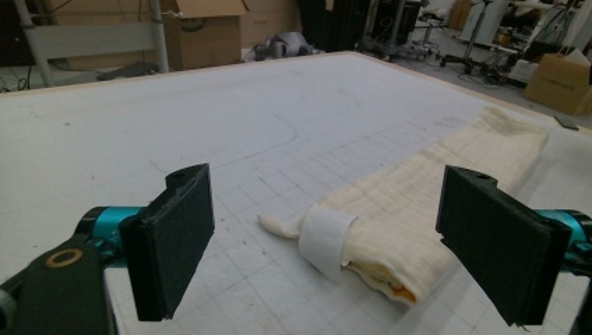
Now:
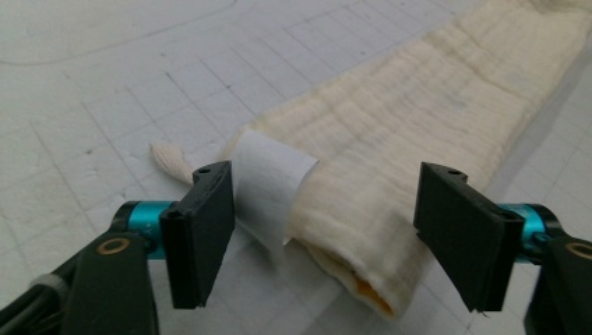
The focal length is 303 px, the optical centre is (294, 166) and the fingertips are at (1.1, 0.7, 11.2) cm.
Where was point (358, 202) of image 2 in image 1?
[386, 239]
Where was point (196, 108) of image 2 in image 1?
[280, 197]
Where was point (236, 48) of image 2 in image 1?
[299, 163]
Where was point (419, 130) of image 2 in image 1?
[422, 205]
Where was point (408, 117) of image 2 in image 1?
[414, 198]
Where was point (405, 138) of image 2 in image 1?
[414, 210]
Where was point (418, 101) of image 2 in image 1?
[420, 189]
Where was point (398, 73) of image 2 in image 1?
[405, 173]
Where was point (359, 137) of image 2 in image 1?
[384, 209]
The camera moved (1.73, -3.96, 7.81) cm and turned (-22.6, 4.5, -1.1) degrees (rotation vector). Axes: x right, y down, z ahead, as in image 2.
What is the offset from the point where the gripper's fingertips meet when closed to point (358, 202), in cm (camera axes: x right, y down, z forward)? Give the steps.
In image 1: (386, 239)
Lens distortion: small
Without the rotation = (386, 239) rotated by (22.6, -4.5, 1.1) degrees = (359, 119)
Shift in y = 119 - 202 = -83 px
Pixels from centre = 119 - 166 = -47 px
Depth = (focal length · move down - pixels from centre · move ahead) / shift = (303 · (-3.96) - (-47) · 7.81) / (-83) = (-1199.88 - (-367.07)) / (-83) = -832.81 / (-83) = 10.0 cm
Right of the camera = (x - centre x) · depth / focal length = (358 - 294) · 10.0 / 303 = 2.1 cm
Down from the camera = (y - centre y) · depth / focal length = (202 - 166) · 10.0 / 303 = 1.2 cm
Offset = (right, down, depth) - fingertips = (2.1, 1.2, 10.0) - (1.1, 0.7, 11.2) = (1.0, 0.5, -1.2) cm
If I closed now, would that point be between the fingertips? yes
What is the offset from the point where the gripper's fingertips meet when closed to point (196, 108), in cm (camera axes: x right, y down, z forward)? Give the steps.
In image 1: (280, 197)
Lens distortion: small
Without the rotation = (280, 197) rotated by (22.6, -4.5, 1.1) degrees = (255, 74)
Shift in x = 255 - 196 = 59 px
Pixels from centre = 255 - 294 = -39 px
Depth = (focal length · move right - pixels from centre · move ahead) / shift = (303 · 1.73 - (-39) · 7.81) / 59 = (524.19 - (-304.59)) / 59 = 828.78 / 59 = 14.0 cm
Right of the camera = (x - centre x) · depth / focal length = (196 - 294) · 14.0 / 303 = -4.5 cm
Down from the camera = (y - centre y) · depth / focal length = (108 - 166) · 14.0 / 303 = -2.7 cm
Offset = (right, down, depth) - fingertips = (-4.5, -2.7, 14.0) - (1.1, 0.7, 11.2) = (-5.6, -3.4, 2.8) cm
If I closed now, would that point be between the fingertips? no
